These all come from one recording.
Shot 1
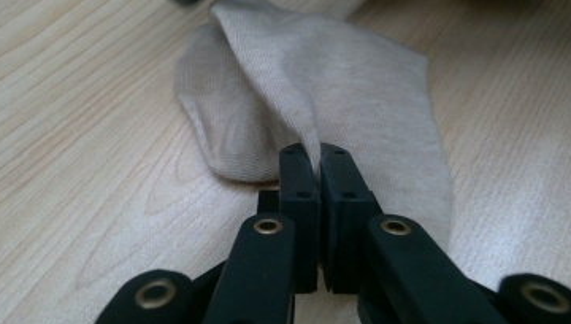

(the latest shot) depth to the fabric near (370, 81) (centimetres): 12.4
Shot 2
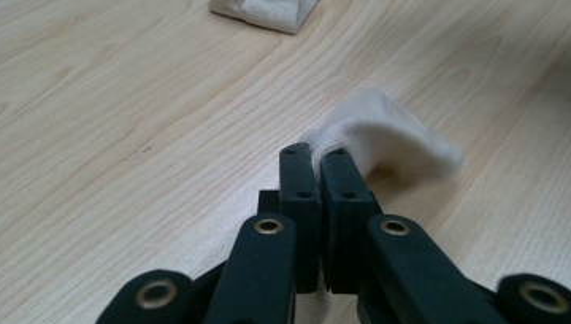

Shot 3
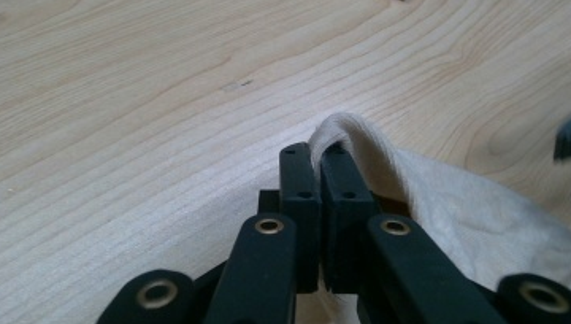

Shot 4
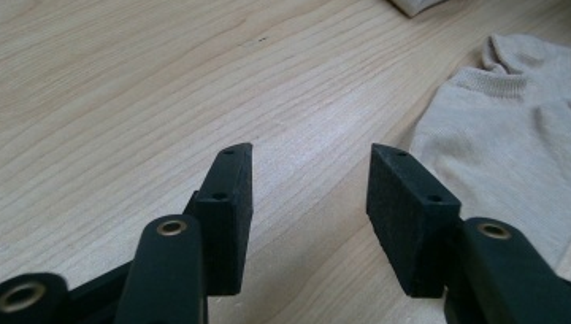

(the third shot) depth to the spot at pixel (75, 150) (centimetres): 15.5
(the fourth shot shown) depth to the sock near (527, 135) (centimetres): 17.5
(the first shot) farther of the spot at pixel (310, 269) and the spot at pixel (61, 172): spot at pixel (61, 172)
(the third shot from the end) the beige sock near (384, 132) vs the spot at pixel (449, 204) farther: spot at pixel (449, 204)
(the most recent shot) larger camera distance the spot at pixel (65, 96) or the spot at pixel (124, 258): spot at pixel (65, 96)
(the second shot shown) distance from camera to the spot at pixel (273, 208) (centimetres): 8.8
